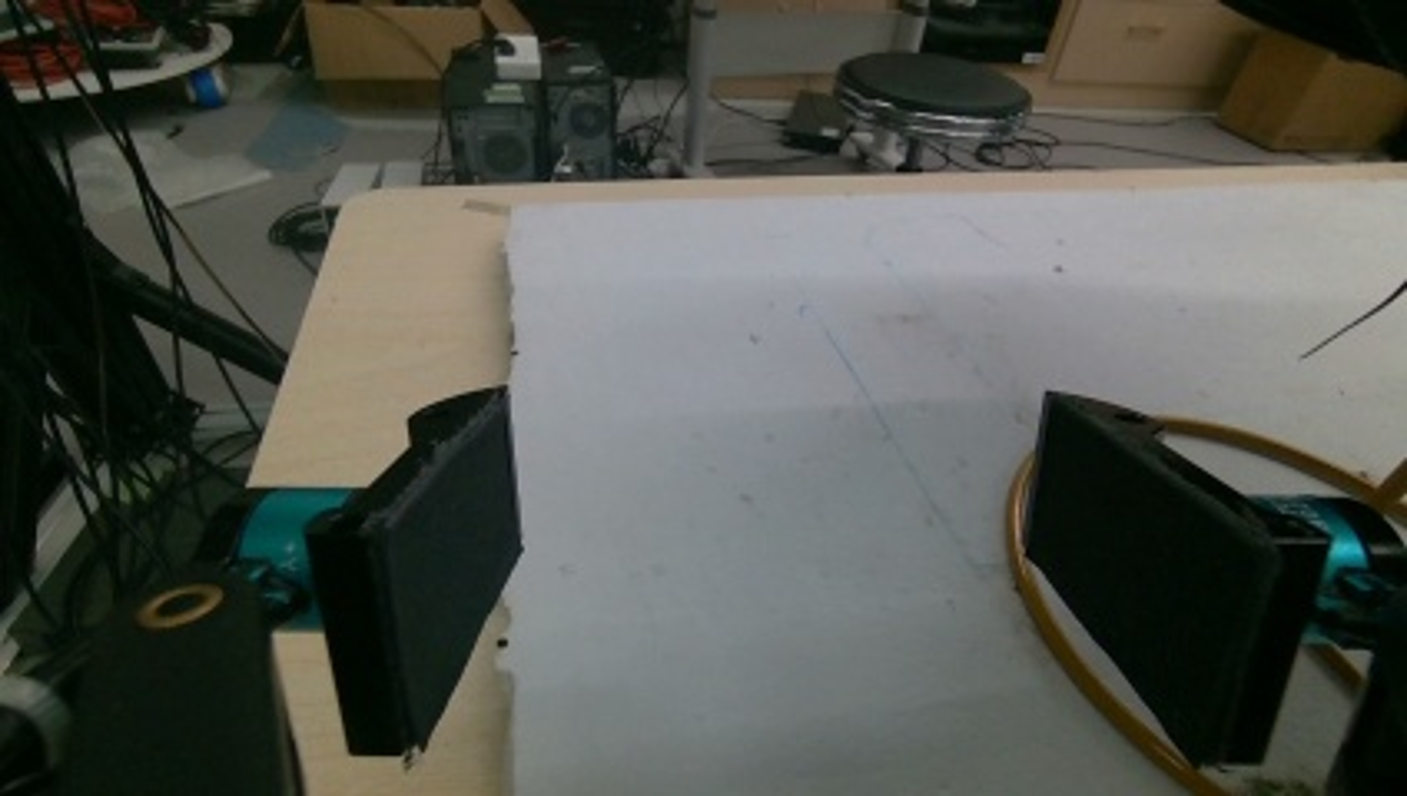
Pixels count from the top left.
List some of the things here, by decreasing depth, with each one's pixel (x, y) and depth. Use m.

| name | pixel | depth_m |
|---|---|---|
| wooden cabinet | [1136, 54] | 2.660 |
| cardboard box | [1289, 91] | 2.490 |
| cardboard box | [373, 51] | 2.143 |
| black speaker | [579, 97] | 1.535 |
| black speaker | [492, 124] | 1.349 |
| black round stool | [917, 97] | 1.100 |
| white sheet | [768, 449] | 0.256 |
| brown ring | [150, 615] | 0.069 |

